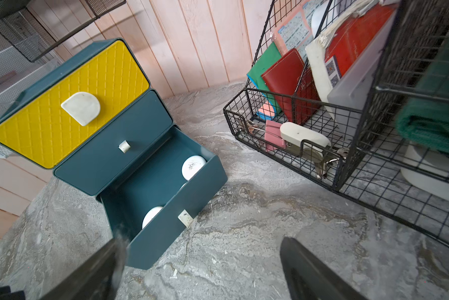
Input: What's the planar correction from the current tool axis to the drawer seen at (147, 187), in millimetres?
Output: 124 mm left / 140 mm down.
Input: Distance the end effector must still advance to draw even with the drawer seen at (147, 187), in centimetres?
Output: 22.7 cm.
